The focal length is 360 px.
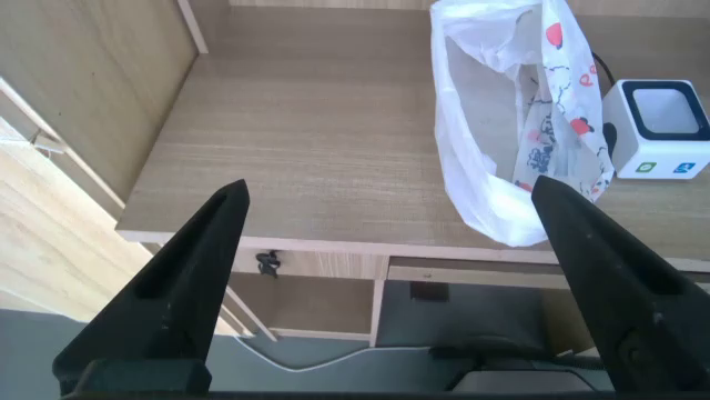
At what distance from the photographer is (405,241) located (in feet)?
1.34

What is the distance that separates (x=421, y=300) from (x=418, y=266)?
63.6 cm

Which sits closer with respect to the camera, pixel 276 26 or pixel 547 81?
pixel 547 81

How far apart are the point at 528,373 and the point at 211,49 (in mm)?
1056

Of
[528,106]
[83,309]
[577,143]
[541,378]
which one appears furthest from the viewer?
[541,378]

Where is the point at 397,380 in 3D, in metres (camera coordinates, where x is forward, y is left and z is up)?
(0.993, -0.113, -0.465)

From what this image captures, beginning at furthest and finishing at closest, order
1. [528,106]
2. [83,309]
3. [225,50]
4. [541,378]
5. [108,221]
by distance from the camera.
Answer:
[541,378]
[83,309]
[225,50]
[528,106]
[108,221]

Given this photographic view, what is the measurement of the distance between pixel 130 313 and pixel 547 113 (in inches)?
20.36

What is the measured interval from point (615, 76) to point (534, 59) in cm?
19.4

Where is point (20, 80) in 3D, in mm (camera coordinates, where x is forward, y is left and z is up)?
(318, 293, 112)

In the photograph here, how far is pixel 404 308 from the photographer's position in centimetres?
108.3

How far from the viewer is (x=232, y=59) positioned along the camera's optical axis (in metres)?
0.58

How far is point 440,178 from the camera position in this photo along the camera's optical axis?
0.46 metres

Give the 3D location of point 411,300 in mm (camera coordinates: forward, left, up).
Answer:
(1095, -164, -275)

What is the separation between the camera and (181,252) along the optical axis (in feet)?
0.31

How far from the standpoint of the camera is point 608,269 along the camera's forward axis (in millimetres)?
90

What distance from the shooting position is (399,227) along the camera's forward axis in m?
0.42

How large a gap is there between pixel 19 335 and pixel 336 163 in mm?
1242

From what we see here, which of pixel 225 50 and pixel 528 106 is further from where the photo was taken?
pixel 225 50

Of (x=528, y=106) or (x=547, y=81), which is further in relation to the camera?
(x=528, y=106)

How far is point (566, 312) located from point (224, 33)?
1028 millimetres

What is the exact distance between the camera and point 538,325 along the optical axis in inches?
41.81

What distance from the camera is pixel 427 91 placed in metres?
0.54
